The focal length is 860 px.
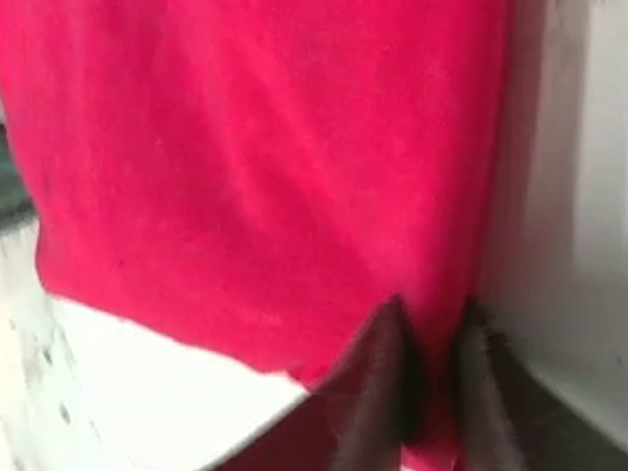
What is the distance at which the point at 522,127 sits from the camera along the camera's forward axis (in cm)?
13.1

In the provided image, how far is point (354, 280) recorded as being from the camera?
0.530 ft

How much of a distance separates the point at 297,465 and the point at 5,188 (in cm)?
21.6

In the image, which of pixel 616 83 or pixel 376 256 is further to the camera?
pixel 376 256

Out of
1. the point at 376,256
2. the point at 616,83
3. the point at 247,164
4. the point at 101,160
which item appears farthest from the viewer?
the point at 101,160

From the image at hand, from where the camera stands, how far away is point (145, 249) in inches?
8.22

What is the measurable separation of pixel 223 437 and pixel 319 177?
4.56 inches

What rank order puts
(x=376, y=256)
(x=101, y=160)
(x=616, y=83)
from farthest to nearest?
(x=101, y=160) → (x=376, y=256) → (x=616, y=83)

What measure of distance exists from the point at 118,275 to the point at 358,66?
0.104 meters

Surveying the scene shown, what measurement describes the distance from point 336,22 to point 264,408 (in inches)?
4.52

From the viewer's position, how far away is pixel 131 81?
0.668 feet

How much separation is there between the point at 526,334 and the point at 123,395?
0.202 meters

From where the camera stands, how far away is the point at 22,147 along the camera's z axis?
0.829 ft

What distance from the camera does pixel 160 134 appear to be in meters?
0.199

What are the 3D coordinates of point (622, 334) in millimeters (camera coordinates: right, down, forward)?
(46, 15, 124)

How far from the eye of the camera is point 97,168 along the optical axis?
21.8 centimetres

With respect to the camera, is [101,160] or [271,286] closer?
[271,286]

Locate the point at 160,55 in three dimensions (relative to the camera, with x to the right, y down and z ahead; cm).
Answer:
(-3.4, -4.0, 19.5)

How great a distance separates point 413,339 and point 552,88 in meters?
0.046

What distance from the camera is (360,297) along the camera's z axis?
0.161m

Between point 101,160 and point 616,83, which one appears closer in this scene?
point 616,83

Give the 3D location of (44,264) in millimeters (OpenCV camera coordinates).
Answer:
(-76, 8, 261)

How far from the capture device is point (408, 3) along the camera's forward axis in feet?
0.439
